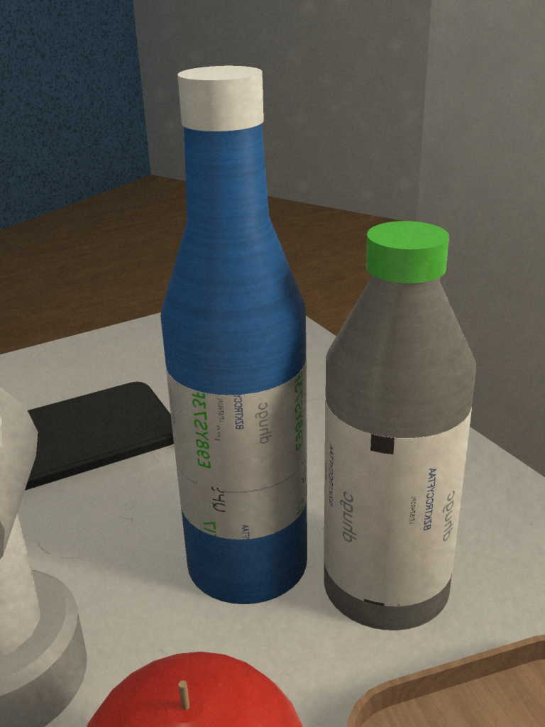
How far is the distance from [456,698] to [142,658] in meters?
0.133

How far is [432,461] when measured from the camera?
305mm

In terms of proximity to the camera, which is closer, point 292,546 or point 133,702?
point 133,702

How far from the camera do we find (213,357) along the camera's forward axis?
0.300m

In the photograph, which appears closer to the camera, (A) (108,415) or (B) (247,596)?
(B) (247,596)

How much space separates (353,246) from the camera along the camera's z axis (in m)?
3.066

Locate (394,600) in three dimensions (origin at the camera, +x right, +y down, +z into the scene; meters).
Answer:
(0.053, 0.103, 0.340)

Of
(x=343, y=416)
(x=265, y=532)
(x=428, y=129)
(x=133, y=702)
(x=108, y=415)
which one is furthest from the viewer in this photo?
(x=428, y=129)

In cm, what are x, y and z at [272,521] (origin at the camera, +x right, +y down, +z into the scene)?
(0.0, 7.0, 34.4)

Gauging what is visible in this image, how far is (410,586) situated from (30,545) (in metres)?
0.197

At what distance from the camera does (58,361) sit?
0.574m

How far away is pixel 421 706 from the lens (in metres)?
0.312

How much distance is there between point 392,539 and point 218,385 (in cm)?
9.7

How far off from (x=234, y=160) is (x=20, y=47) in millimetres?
3323

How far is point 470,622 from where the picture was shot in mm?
351

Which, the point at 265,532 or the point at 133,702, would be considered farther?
the point at 265,532

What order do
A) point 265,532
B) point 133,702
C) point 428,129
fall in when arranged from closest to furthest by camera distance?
point 133,702 < point 265,532 < point 428,129

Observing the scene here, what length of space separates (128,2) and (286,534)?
3.754 meters

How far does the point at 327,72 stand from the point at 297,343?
3.149 metres

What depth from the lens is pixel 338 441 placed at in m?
0.316

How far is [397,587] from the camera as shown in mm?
336

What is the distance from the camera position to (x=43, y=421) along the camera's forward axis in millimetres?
490

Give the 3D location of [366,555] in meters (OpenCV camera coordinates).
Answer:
(0.040, 0.082, 0.331)
